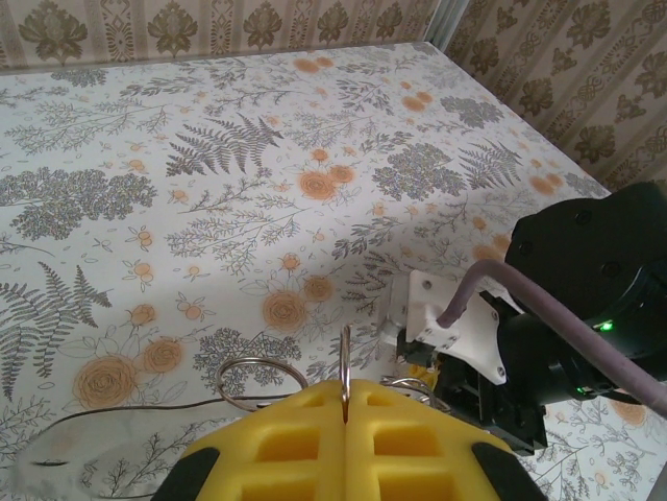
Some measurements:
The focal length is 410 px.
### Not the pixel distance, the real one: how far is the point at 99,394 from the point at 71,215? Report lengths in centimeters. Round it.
17

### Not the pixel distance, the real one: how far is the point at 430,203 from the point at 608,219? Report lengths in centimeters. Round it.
36

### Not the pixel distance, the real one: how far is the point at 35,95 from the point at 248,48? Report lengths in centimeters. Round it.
32

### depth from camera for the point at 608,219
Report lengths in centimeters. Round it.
17

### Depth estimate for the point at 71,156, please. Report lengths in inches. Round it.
16

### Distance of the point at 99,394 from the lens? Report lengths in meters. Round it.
0.29

